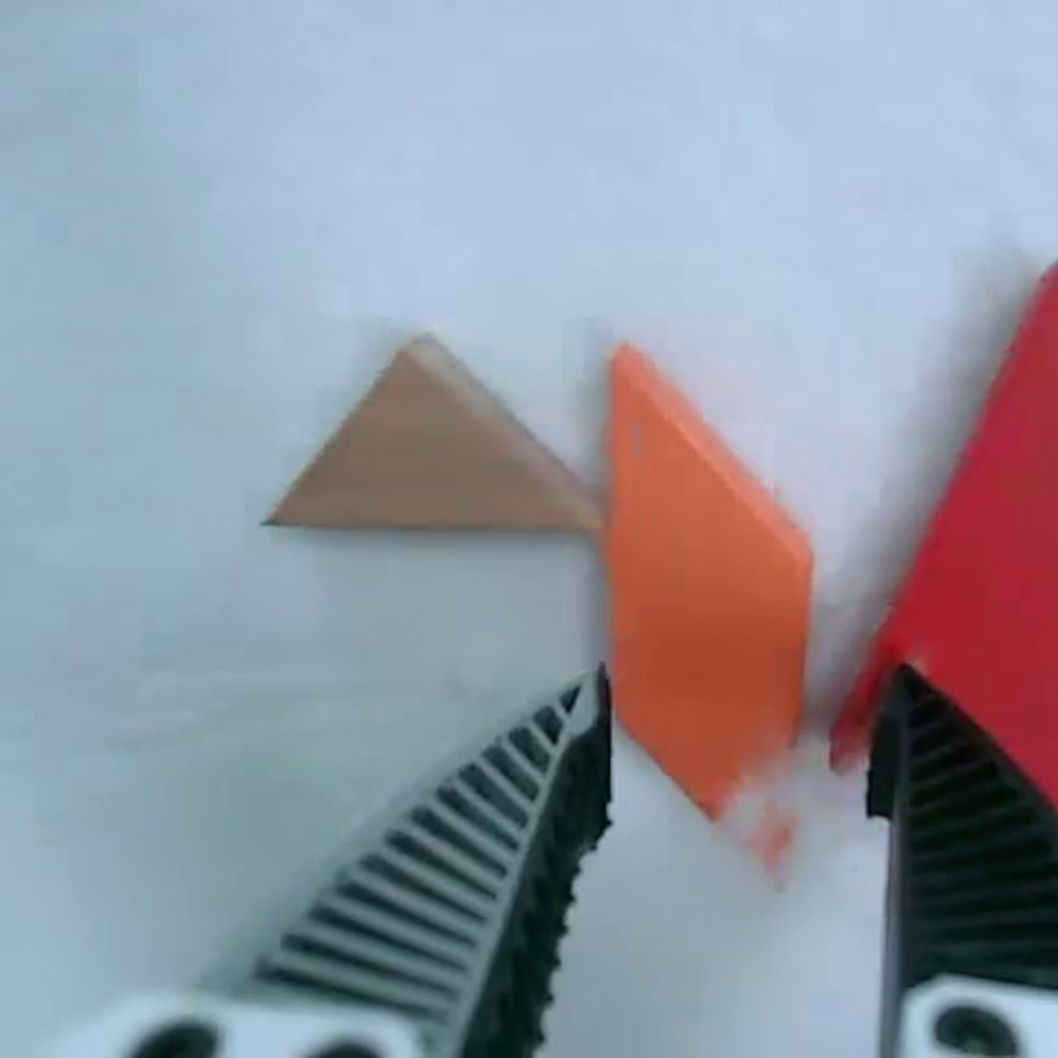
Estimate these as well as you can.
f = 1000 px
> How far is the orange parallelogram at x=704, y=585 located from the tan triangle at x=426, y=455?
0.042 m.
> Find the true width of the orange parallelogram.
0.028 m.
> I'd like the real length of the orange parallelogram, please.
0.057 m.
